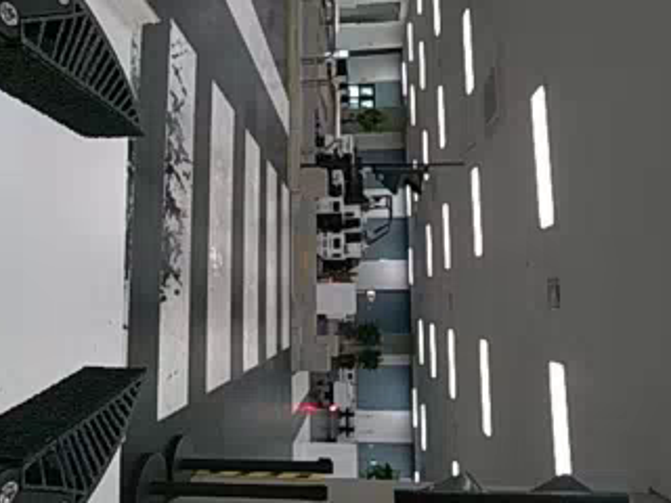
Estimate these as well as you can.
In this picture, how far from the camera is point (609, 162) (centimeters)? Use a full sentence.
The depth of point (609, 162) is 313 cm.

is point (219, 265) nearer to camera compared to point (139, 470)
No

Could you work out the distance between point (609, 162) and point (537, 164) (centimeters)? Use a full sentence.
As the crow flies, point (609, 162) to point (537, 164) is 118 cm.

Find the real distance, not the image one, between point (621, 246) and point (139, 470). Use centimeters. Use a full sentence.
The distance of point (621, 246) from point (139, 470) is about 310 cm.

